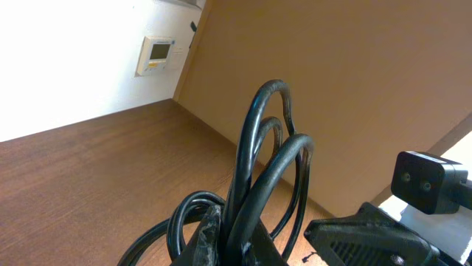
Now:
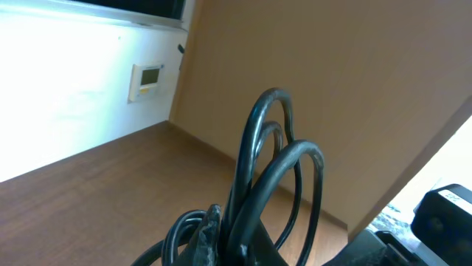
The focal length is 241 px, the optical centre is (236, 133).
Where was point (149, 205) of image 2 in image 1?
[149, 180]
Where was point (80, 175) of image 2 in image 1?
[83, 143]
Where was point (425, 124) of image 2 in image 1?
[430, 128]
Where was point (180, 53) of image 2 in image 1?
[192, 31]
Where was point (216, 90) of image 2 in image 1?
[224, 73]
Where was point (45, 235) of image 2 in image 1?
[46, 197]
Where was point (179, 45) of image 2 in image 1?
[192, 23]
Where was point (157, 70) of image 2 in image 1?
[168, 46]
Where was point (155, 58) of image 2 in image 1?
[167, 32]
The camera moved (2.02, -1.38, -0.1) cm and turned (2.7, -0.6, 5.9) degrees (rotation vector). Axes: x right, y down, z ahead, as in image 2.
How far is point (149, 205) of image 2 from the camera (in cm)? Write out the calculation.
Same point in image 1: (149, 180)
Lens distortion: small
Corrected for the turn = (149, 180) rotated by (-2.7, 0.6, -5.9) degrees = (157, 200)
Parallax in x = 157 - 149 = 8 px, too small to triangulate
Estimated depth: about 61.5 cm
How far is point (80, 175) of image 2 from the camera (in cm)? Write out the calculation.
Same point in image 1: (83, 143)
Lens distortion: small
Corrected for the turn = (83, 143) rotated by (-2.7, 0.6, -5.9) degrees = (88, 170)
Parallax in x = 88 - 80 = 8 px, too small to triangulate
Estimated depth: about 62.2 cm
